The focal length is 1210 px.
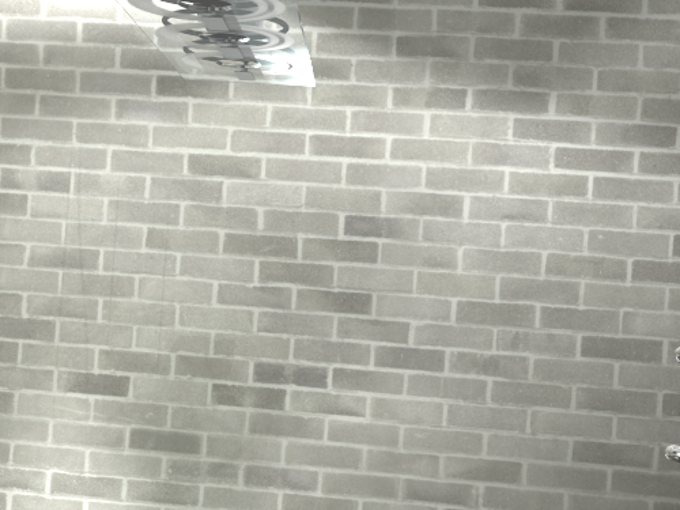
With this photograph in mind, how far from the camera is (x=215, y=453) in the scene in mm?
4102

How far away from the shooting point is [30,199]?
4.14 metres

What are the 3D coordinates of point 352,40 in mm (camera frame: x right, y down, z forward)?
(40, -728, 4131)

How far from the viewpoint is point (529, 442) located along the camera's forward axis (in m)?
4.09

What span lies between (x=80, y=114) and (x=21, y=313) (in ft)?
2.38

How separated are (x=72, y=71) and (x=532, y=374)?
188cm

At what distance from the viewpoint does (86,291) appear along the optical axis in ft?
13.5

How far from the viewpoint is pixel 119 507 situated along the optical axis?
162 inches

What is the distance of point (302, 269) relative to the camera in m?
4.11

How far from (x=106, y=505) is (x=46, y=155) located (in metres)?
1.24

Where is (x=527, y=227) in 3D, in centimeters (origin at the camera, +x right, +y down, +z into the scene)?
(61, -9, 411)

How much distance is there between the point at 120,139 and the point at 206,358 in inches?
32.1

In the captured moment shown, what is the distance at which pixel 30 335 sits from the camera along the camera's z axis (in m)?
4.13

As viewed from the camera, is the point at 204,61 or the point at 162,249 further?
the point at 162,249

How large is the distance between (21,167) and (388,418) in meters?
1.54

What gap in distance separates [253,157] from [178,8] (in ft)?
7.16

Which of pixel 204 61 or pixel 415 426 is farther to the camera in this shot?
pixel 415 426

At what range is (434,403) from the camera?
4095mm

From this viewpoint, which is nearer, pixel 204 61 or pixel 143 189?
pixel 204 61

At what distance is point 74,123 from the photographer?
4.14 meters

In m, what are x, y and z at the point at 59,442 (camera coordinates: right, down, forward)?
(-0.98, 0.65, 4.11)
